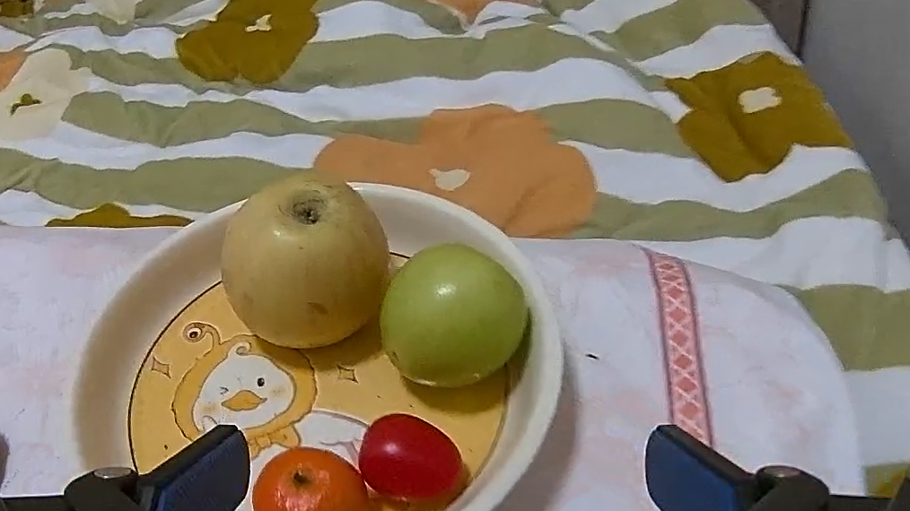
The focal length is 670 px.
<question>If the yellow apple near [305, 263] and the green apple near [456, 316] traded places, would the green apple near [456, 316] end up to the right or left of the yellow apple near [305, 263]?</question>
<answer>Left.</answer>
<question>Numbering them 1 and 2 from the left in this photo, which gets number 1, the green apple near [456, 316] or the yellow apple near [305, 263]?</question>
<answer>The yellow apple.</answer>
